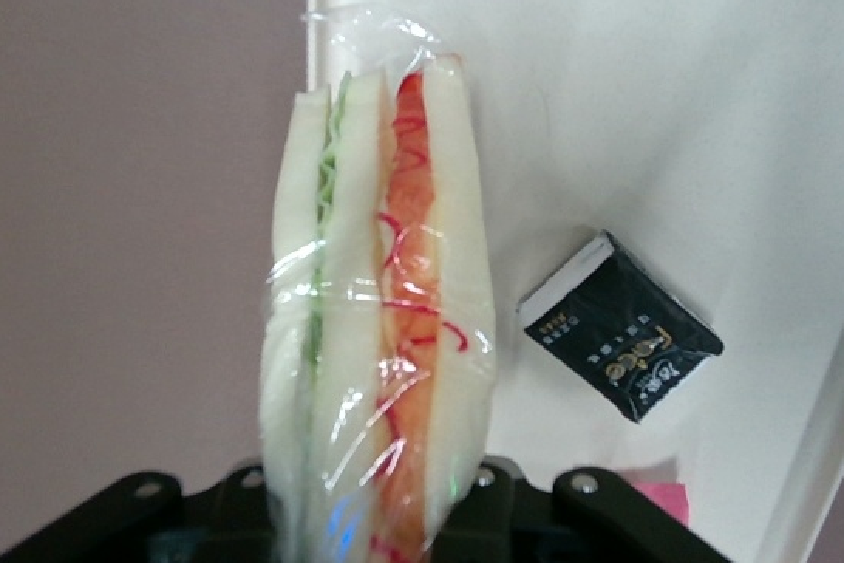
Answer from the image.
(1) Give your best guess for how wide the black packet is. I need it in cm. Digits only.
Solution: 6.9
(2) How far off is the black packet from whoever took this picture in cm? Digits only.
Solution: 24.2
